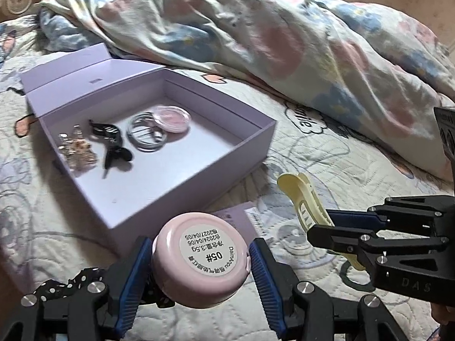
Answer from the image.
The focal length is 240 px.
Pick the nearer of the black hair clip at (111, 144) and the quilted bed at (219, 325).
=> The quilted bed, it seems.
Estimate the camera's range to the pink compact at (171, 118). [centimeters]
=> Estimated at 32.3 centimeters.
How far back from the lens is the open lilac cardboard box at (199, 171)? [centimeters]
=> Somewhere near 19.9 centimeters.
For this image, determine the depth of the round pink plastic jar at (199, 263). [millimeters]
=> Close to 102 millimeters.
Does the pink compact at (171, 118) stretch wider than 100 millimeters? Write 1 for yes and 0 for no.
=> 0
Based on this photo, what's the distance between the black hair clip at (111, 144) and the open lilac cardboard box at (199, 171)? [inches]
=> approx 5.4 inches
